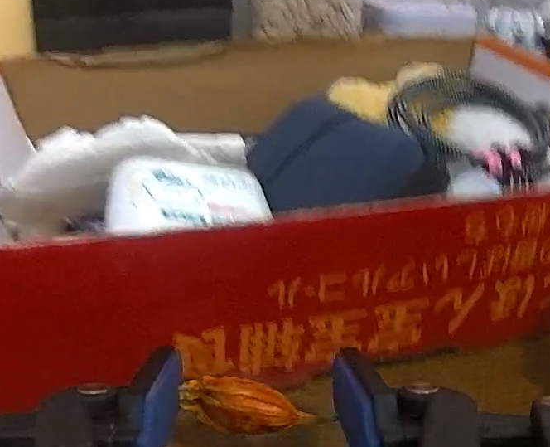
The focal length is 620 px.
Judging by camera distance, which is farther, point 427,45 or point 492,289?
point 427,45

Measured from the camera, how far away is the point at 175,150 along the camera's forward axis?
0.796 ft

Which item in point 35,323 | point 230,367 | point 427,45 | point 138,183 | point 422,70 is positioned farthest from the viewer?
point 427,45

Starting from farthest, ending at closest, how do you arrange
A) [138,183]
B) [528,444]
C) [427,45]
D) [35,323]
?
[427,45] → [138,183] → [35,323] → [528,444]

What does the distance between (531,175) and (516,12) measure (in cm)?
50.3

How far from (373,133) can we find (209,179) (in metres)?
0.07

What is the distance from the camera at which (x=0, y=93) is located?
33.0 centimetres

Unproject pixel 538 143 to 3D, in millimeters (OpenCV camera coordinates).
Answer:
(131, -39, 286)

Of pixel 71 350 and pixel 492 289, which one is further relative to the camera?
pixel 492 289

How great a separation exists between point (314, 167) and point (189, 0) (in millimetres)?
328

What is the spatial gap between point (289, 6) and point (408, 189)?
364 mm

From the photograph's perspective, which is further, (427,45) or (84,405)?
(427,45)

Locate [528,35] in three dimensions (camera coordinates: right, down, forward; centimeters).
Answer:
(31.1, -22.9, 69.0)

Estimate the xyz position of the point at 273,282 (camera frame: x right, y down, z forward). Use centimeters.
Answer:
(0.0, 1.7, 18.1)

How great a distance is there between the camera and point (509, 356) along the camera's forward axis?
0.22 meters

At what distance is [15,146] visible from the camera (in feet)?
1.10

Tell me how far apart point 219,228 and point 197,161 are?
88 mm

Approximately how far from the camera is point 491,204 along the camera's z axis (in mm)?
187

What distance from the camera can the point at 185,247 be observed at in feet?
0.55

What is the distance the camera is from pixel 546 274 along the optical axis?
0.696ft

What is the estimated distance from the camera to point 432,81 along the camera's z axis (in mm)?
323

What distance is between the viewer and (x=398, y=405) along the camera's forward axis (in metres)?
0.11

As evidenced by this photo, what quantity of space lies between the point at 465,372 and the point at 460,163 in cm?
8.5
